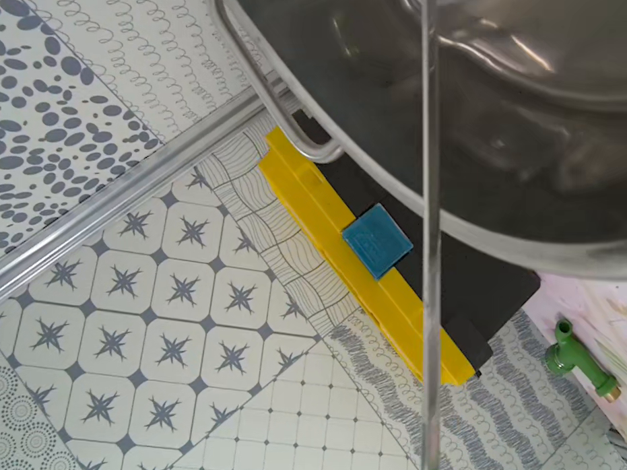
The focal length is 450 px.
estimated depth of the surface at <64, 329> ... 74 cm
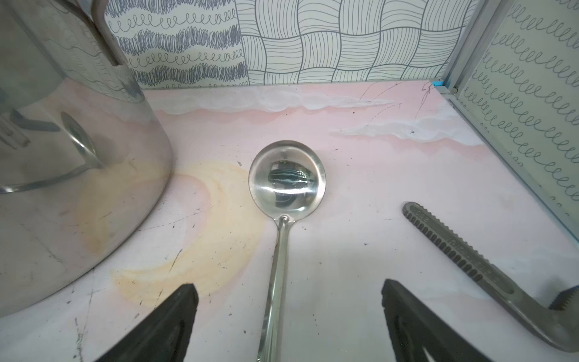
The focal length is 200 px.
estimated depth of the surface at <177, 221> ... 20 cm
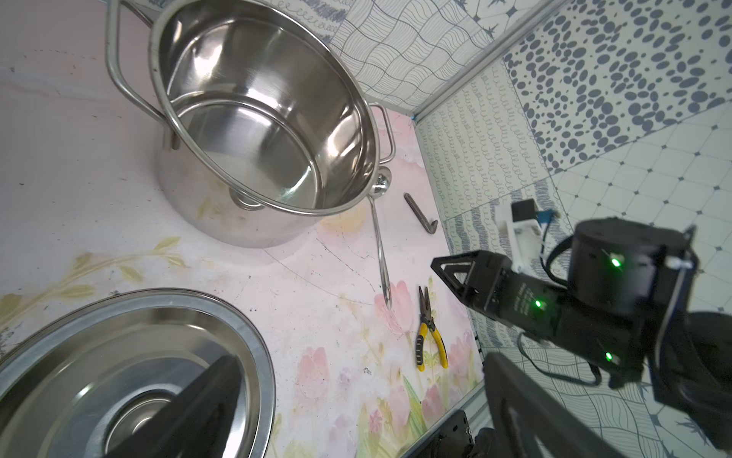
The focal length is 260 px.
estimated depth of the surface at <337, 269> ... 47 cm
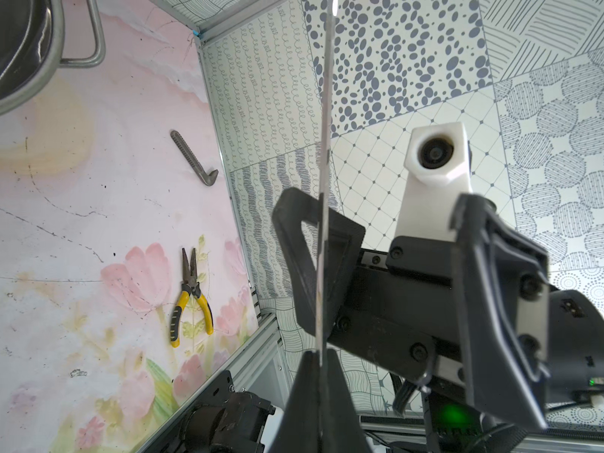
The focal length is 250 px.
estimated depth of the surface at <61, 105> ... 36 cm
